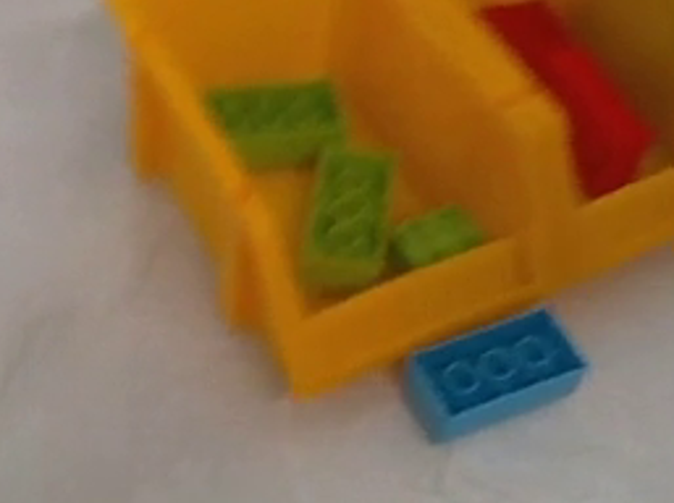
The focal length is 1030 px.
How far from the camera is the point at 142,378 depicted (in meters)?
0.40

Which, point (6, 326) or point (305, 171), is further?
point (305, 171)

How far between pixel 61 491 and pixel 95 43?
0.808 feet

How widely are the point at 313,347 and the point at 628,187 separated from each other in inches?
6.01

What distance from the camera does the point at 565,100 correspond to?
489mm

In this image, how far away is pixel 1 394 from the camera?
385 millimetres

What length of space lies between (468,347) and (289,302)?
0.08m

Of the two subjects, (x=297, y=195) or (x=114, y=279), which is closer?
(x=114, y=279)

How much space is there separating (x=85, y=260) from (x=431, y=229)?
14.5 centimetres

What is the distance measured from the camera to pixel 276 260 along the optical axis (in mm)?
357

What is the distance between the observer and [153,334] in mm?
412

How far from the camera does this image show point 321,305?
1.408 feet

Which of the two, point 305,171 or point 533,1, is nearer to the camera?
point 305,171

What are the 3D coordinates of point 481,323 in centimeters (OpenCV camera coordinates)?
(5.6, 2.9, 41.1)

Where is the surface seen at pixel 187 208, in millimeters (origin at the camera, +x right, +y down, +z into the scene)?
(-65, -18, 449)

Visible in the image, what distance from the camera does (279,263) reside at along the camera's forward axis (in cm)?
35.8

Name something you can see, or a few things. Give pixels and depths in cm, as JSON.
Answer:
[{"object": "containers", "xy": [357, 336], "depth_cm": 37.9}]

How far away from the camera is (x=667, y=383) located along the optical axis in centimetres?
43.1
